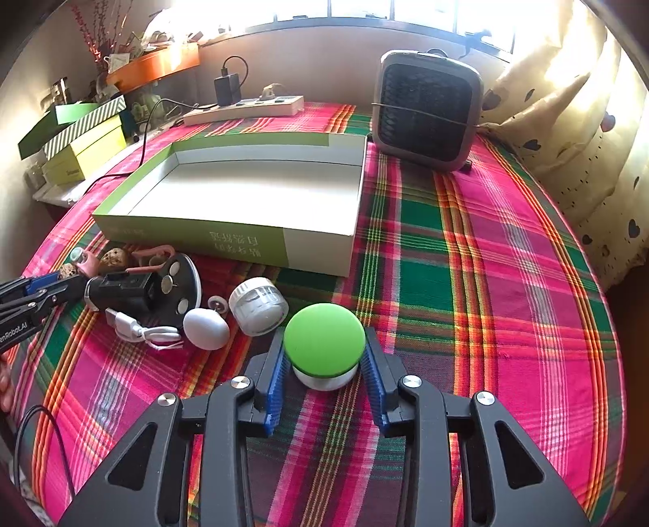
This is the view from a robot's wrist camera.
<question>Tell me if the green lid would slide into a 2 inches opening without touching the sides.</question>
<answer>Yes</answer>
